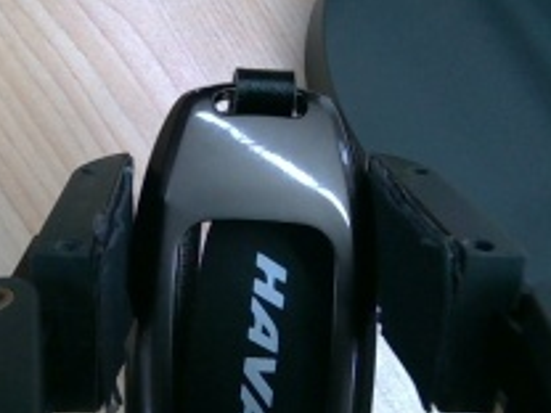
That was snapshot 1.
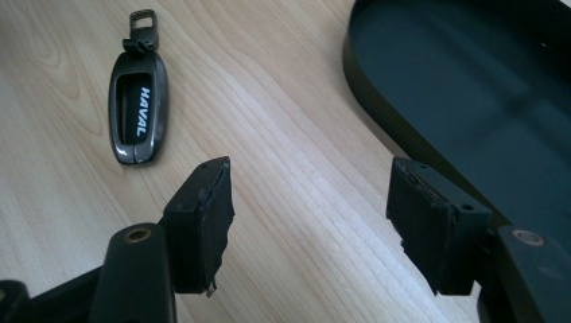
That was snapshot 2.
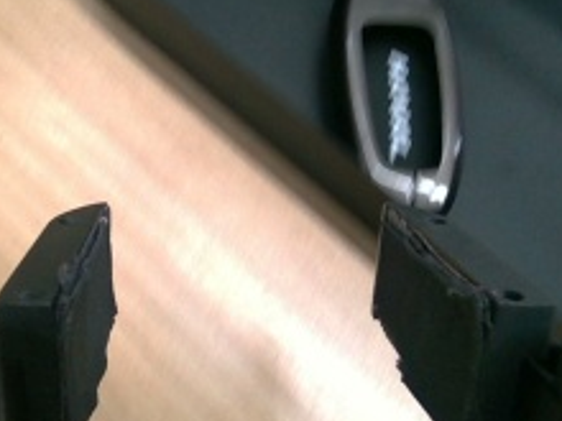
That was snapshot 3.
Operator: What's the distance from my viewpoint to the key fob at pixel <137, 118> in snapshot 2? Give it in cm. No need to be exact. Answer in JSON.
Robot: {"result_cm": 20}
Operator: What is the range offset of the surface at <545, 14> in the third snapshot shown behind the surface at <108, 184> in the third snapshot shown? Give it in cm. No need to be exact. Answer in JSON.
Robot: {"result_cm": 5}
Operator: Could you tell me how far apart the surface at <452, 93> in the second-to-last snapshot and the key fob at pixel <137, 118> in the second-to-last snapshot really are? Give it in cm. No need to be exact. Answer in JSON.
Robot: {"result_cm": 23}
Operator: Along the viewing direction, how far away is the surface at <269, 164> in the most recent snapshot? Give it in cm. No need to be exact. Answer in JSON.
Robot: {"result_cm": 19}
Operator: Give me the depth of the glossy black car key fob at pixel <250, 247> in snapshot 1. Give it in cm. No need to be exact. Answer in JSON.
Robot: {"result_cm": 8}
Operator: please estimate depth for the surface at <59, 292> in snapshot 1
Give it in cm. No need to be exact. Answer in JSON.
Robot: {"result_cm": 7}
